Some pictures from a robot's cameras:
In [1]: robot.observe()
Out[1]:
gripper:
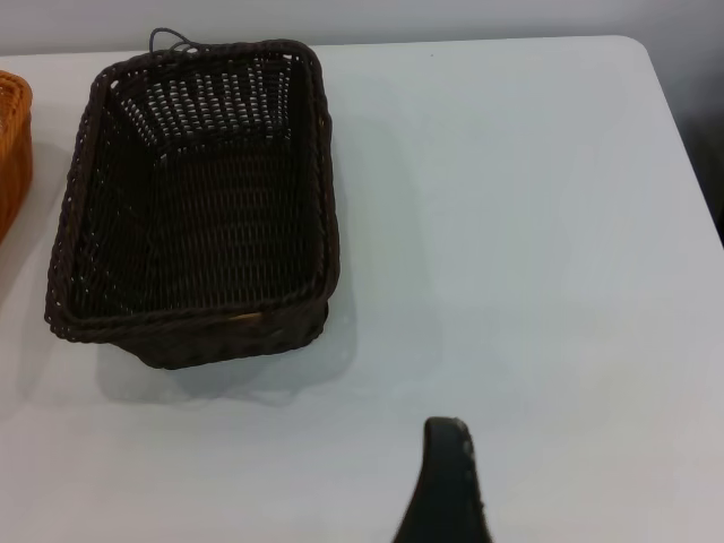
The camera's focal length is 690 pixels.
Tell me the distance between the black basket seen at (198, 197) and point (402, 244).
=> about 0.19 m
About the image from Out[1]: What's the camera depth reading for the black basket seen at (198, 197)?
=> about 0.62 m
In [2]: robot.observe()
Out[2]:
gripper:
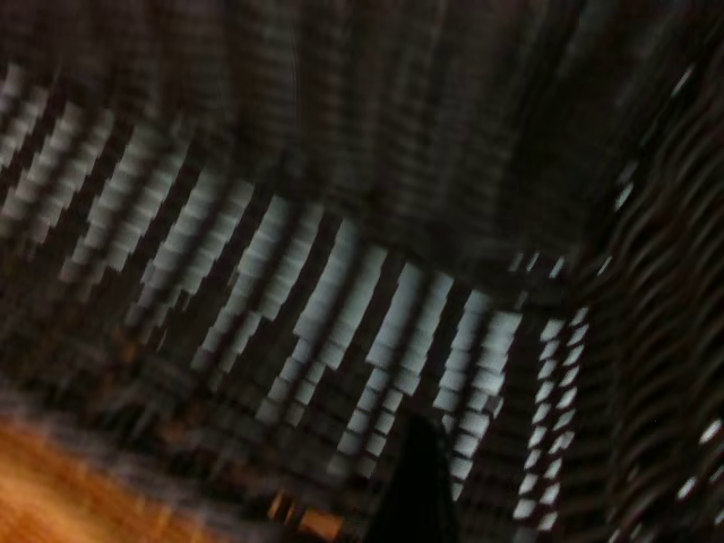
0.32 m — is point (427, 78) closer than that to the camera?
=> yes
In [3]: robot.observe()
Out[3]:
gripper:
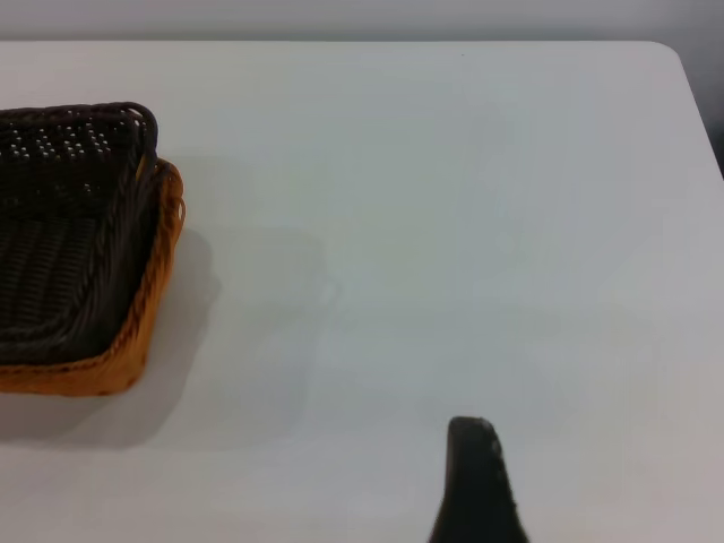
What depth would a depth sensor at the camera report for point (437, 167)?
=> about 0.63 m
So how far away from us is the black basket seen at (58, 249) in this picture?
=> about 0.57 m
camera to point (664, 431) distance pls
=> about 0.49 m
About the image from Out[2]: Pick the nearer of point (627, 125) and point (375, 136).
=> point (627, 125)
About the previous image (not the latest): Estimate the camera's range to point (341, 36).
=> about 0.19 m
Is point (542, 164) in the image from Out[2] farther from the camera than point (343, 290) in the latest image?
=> no
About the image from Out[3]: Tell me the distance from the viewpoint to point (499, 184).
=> about 0.62 m
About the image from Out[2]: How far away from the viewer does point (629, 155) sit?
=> about 0.18 m
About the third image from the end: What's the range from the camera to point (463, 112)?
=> about 0.67 m
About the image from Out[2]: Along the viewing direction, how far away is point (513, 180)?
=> about 0.20 m
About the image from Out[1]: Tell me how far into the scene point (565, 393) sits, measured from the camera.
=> about 0.51 m
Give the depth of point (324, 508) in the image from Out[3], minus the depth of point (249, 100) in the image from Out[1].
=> -0.17 m
